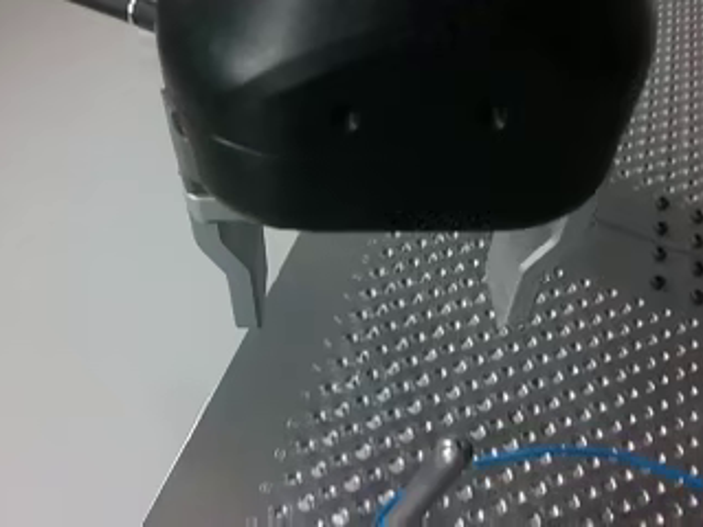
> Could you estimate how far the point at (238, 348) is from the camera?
40.4 cm.
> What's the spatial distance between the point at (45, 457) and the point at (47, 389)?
4.0 cm.
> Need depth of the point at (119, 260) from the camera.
43.2 cm.
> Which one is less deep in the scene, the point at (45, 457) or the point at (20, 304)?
The point at (45, 457).
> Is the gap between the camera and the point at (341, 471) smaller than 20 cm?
No.
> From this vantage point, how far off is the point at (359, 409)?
39.2 cm.
